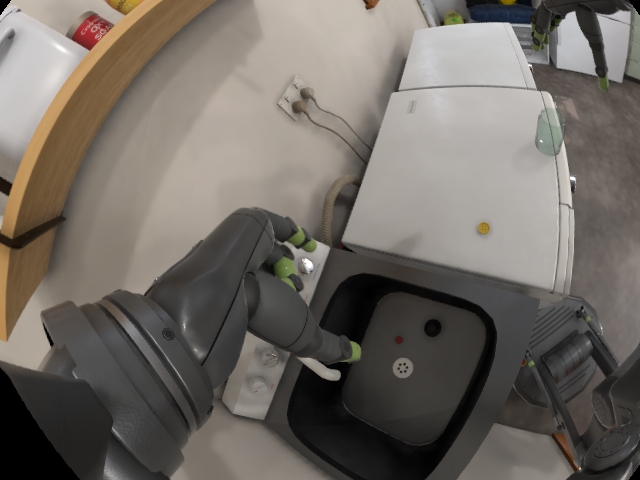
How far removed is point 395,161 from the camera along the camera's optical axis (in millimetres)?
624

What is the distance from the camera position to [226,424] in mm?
446

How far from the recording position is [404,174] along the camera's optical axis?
593mm

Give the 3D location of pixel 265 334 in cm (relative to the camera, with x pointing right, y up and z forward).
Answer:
(-2.4, -4.2, 9.8)

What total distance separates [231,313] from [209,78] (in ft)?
1.750

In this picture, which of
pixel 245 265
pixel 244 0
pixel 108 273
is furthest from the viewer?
pixel 244 0

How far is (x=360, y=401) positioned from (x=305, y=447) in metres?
0.296

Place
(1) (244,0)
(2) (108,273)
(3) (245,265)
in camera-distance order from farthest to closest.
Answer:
(1) (244,0)
(2) (108,273)
(3) (245,265)

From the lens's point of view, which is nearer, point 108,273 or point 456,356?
point 108,273

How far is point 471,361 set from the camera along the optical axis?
20.48 inches

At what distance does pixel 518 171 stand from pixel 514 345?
0.389m

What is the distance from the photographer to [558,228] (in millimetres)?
316

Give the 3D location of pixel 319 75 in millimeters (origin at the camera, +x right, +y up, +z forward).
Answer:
(-2, 520, 620)

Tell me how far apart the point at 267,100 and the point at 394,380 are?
0.887 m

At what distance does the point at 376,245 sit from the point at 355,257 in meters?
0.070

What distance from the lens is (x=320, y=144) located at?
0.686 meters

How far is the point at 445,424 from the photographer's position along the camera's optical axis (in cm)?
47.9

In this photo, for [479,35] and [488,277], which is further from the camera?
[479,35]

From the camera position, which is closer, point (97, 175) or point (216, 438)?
point (97, 175)

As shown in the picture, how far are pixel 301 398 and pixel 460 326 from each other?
1.645ft

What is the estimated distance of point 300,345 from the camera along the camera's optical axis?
109 millimetres

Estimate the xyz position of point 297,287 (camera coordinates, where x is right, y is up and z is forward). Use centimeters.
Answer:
(-1.6, -3.4, 16.4)

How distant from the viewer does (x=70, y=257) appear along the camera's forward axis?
25.3 cm
